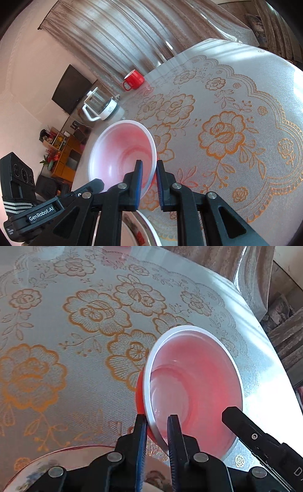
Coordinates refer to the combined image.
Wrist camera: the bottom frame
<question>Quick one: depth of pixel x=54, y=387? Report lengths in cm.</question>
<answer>Around 19.5 cm.</answer>
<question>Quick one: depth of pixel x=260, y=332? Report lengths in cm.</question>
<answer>Around 56.4 cm.</answer>
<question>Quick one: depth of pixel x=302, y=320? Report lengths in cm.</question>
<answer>Around 170.4 cm.</answer>
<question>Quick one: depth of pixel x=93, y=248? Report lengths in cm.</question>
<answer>Around 41.2 cm.</answer>
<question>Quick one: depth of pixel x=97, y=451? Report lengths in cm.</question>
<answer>Around 14.1 cm.</answer>
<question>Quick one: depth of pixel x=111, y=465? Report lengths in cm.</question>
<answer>Around 7.1 cm.</answer>
